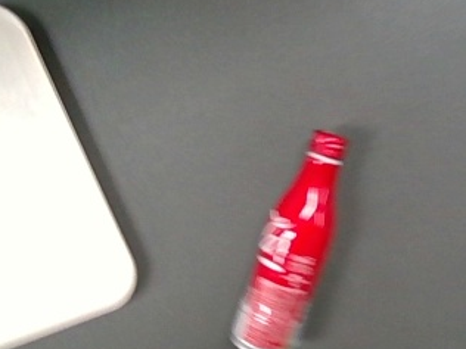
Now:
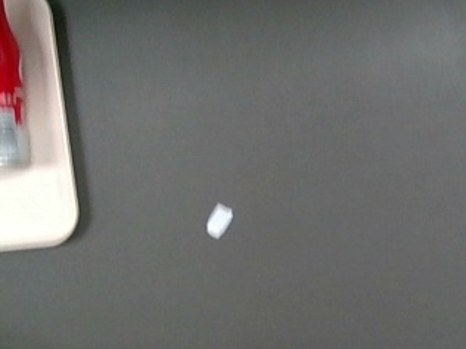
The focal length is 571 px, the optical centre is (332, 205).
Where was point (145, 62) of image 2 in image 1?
[160, 61]
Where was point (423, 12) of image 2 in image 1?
out of view
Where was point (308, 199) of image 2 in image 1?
[403, 175]
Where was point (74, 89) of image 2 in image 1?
[84, 116]
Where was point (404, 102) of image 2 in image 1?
out of view
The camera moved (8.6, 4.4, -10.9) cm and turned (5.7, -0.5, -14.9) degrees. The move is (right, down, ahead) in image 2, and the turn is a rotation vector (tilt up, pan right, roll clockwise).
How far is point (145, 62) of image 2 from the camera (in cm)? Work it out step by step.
In image 1: (160, 61)
Lens distortion: small
Without the rotation = (160, 61) rotated by (-5.7, 0.5, 14.9) degrees = (204, 82)
Disparity in x = 204 - 145 = 59 px
Pixels from centre = 204 - 332 = -128 px
Depth = (focal length * move right - pixels from centre * move ahead) / disparity = (571 * 8.6 - (-128) * (-10.9)) / 59 = (4910.6 - 1395.2) / 59 = 3515.4 / 59 = 59.6 cm
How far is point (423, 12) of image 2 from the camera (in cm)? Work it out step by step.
In image 1: out of view, so can't triangulate
Estimated depth: about 57.3 cm
